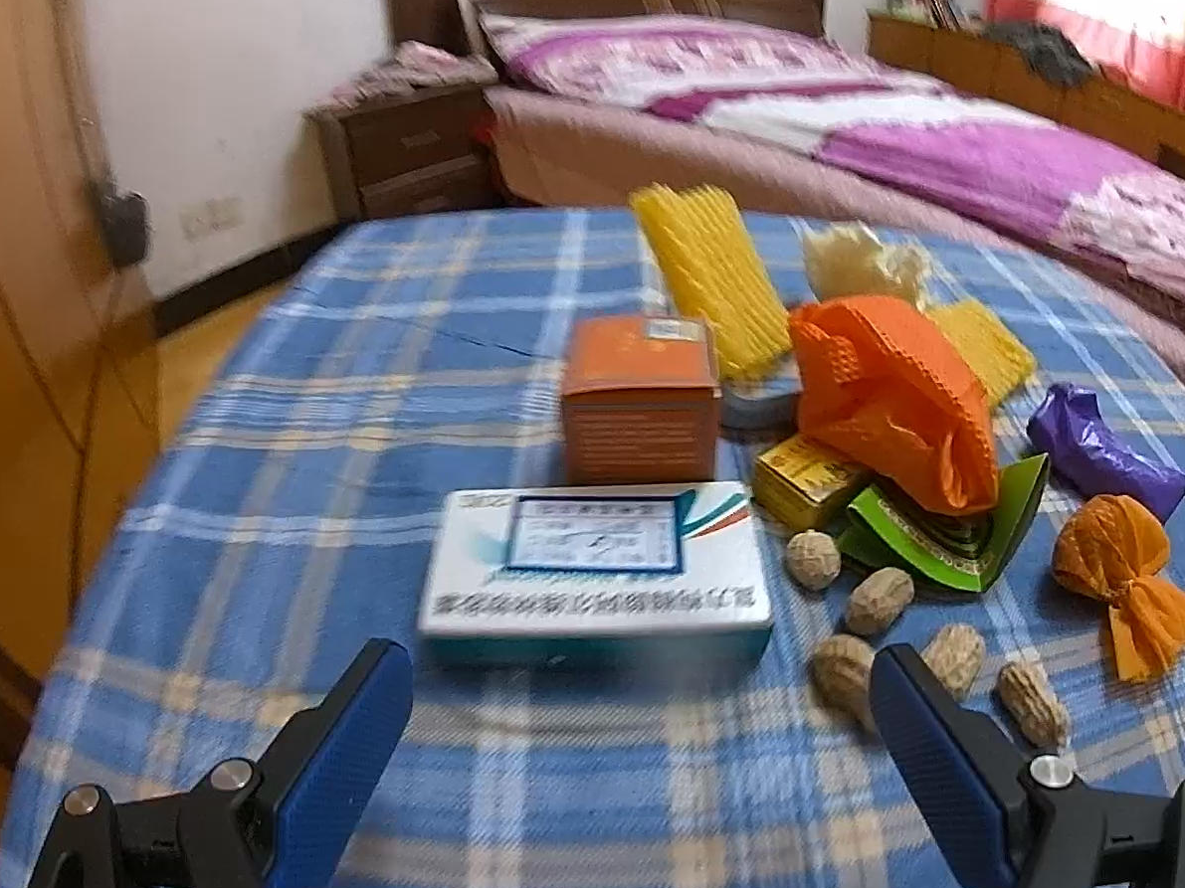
viewer distance to the white medicine box ... 159 mm
physical length of the white medicine box ... 89 mm
